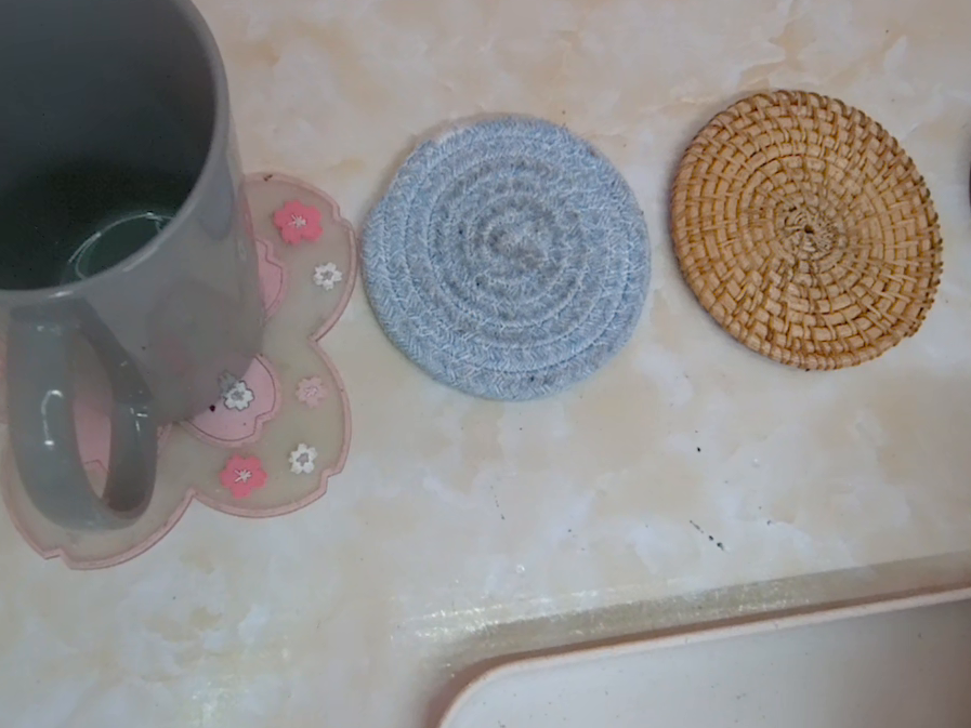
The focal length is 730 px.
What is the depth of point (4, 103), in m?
0.188
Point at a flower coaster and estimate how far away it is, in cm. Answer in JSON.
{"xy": [258, 422], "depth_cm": 25.7}
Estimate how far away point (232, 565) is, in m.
0.247
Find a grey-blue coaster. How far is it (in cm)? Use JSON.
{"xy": [507, 254], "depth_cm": 27.1}
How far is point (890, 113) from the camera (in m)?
0.301
